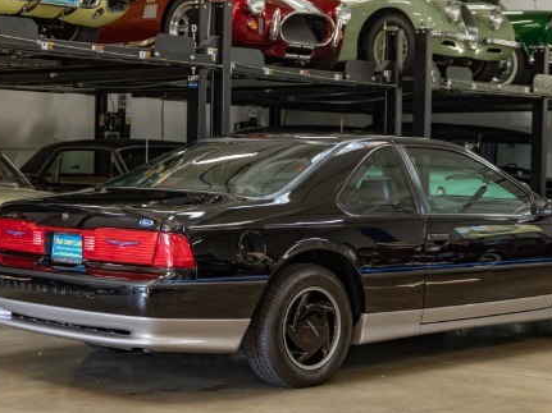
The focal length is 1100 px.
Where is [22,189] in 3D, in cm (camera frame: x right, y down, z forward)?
(-196, -13, 855)

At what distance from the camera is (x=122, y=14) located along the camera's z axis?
8689 millimetres

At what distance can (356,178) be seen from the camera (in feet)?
18.9

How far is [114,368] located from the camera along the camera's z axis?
5.87m

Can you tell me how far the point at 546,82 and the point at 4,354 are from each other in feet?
25.6

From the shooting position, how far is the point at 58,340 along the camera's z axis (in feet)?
22.3

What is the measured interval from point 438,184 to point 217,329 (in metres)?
1.76

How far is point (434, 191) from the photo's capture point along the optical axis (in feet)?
19.9

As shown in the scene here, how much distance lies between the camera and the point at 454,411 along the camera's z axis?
4.98 metres

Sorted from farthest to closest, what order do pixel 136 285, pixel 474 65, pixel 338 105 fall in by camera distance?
pixel 338 105
pixel 474 65
pixel 136 285

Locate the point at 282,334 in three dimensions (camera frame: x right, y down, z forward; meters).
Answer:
(0.03, 0.61, 5.23)

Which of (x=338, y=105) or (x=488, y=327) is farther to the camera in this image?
(x=338, y=105)

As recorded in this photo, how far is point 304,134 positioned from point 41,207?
1565mm

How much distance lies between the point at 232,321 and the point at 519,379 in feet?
5.55

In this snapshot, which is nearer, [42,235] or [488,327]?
[42,235]

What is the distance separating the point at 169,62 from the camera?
837 centimetres

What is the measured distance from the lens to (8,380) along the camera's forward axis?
556 cm

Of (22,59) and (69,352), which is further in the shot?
(22,59)

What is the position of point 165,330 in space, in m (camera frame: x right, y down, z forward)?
(-0.49, 0.56, 4.93)

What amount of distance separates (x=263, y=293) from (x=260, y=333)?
0.62 ft

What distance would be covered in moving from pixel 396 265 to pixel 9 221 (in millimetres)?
2001

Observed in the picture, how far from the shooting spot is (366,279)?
18.2 feet

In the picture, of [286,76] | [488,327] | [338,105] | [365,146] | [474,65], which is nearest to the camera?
[365,146]
